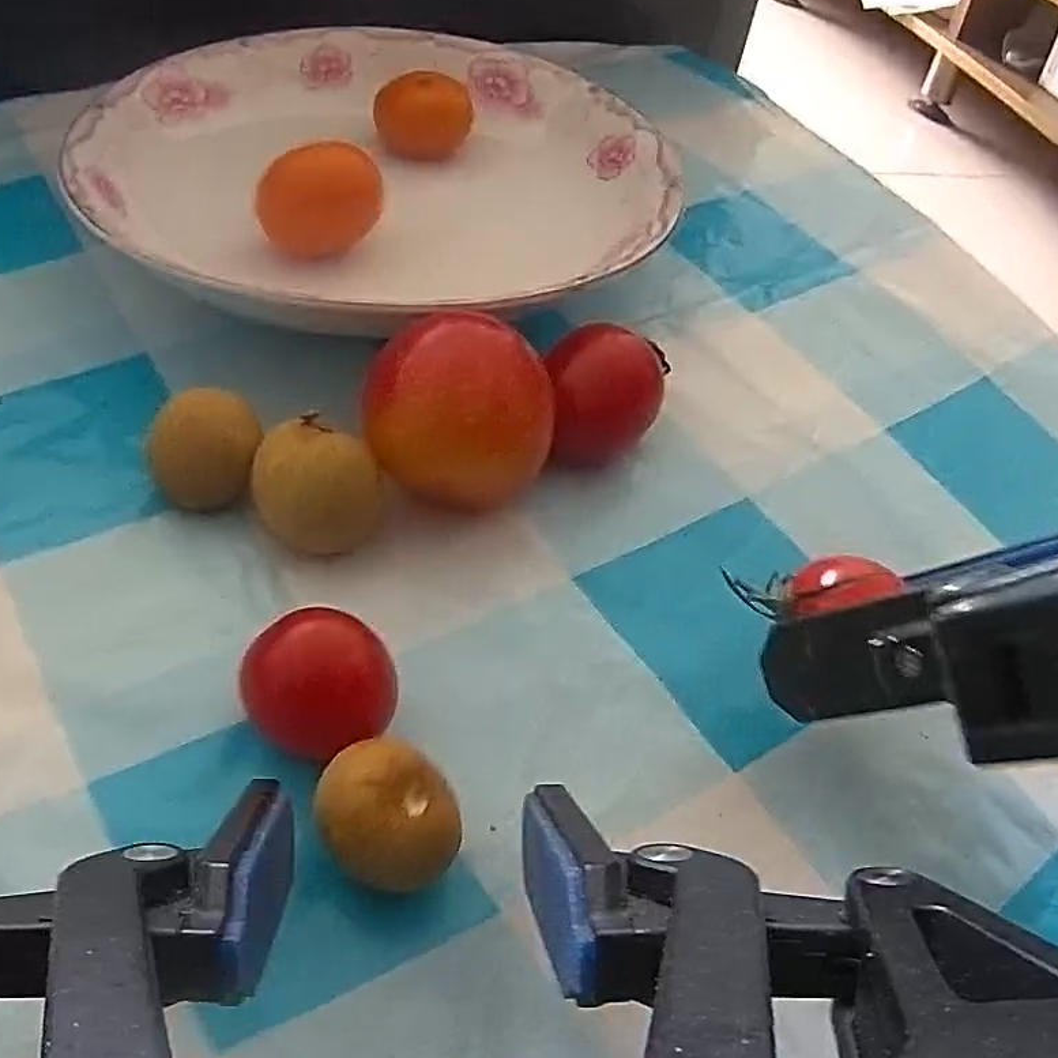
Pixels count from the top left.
Imagine arms parked at each side of the frame. Which arm, left or right, would need to stretch more to reach the flowered white plate at column 146, row 102?
[1] right [2] left
1
If a tool must reach the smaller tomato at column 605, row 395 from the side not facing the brown longan, is that left or right, from the camera's view?
[1] left [2] right
2
With the gripper at the image centre, which of its sides is less likely to bump the flowered white plate at column 146, row 102, left or right?
[1] right [2] left
1
Suppose a caption reads 'the smaller tomato at column 605, row 395 appears on the right side of the brown longan'. Is the caption in error?
[1] yes [2] no
2
Rotate this image 180 degrees: would the smaller tomato at column 605, row 395 then appear higher than the brown longan?
[1] yes [2] no
2
